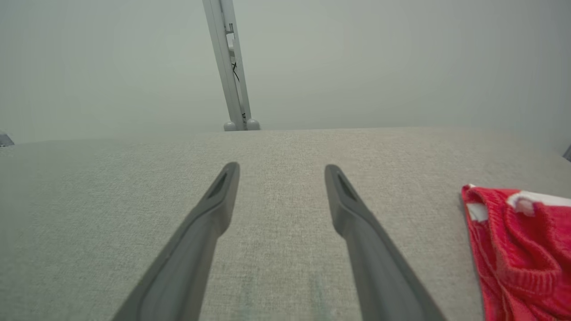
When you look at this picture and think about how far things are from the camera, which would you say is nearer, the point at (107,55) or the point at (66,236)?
The point at (66,236), I think.
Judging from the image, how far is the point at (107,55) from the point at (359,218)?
Looks like 0.78 m.
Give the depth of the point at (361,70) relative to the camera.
That's 0.56 m.
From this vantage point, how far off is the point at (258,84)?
Depth: 0.61 m.
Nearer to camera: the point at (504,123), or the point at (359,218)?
I'd say the point at (359,218).
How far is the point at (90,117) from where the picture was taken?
Depth: 0.69 m.
